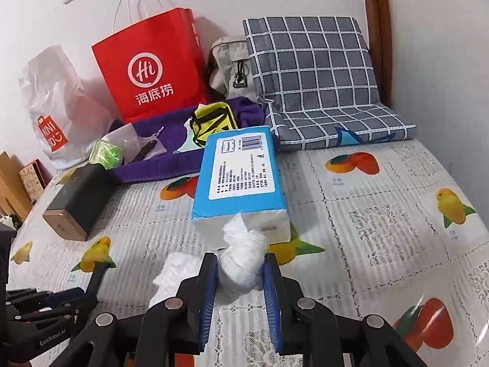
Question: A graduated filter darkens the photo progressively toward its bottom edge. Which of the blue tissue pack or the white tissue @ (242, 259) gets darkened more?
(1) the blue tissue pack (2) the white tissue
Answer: (2)

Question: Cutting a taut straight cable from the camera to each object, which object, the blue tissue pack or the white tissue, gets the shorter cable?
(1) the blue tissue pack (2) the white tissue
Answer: (2)

